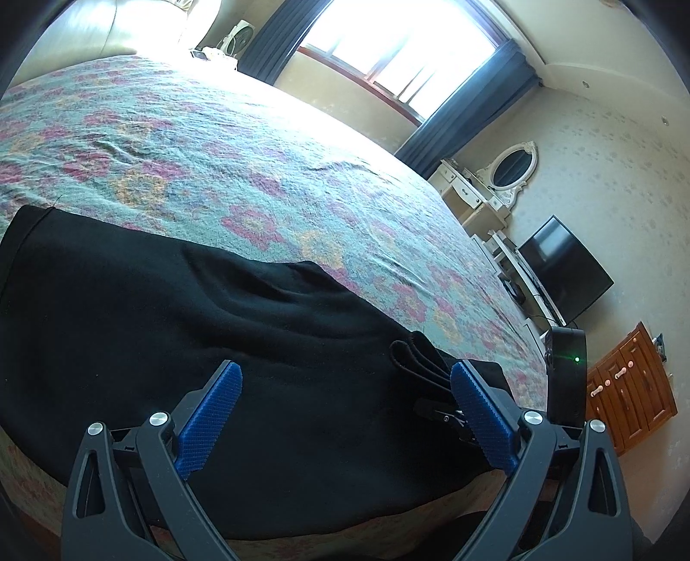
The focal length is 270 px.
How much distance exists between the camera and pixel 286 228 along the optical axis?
328 mm

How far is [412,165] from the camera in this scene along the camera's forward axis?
2.96 m

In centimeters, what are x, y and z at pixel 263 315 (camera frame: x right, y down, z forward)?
(-6.4, 2.1, 20.1)

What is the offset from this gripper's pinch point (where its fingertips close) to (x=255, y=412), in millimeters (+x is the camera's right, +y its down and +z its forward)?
(-56, 43, 17)

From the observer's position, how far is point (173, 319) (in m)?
0.15

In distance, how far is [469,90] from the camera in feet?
7.34

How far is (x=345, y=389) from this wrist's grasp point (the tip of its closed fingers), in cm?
8.8

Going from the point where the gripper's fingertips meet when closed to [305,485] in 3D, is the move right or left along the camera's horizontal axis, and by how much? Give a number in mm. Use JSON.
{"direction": "left", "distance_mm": 24}

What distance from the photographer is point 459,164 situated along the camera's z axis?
2.93 meters

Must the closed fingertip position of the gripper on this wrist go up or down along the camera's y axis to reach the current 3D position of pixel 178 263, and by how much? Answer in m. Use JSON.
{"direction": "up", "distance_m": 0.055}

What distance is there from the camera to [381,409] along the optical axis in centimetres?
21.2

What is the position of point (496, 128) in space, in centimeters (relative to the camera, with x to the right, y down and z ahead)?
(202.2, -213.0, 260.8)

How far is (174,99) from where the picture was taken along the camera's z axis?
38.5cm

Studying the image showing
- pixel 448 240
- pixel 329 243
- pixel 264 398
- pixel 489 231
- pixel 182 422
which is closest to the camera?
pixel 182 422

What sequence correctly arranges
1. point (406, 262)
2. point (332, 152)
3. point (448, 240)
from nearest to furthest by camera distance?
point (406, 262) < point (332, 152) < point (448, 240)

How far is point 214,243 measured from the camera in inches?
9.49

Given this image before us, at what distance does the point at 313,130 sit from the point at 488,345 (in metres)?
0.82

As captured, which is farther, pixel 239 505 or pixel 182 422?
pixel 239 505

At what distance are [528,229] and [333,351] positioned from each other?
266.3 cm

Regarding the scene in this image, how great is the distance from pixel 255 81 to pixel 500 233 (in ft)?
7.57

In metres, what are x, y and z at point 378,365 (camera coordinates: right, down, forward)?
(0.033, 0.074, 0.246)

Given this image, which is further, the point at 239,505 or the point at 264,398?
the point at 264,398

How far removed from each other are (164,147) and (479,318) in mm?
695

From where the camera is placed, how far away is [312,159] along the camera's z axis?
1.853ft

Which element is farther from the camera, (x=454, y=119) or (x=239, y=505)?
(x=454, y=119)

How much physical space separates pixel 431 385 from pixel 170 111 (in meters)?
0.63

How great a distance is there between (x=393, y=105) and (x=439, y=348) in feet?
10.55
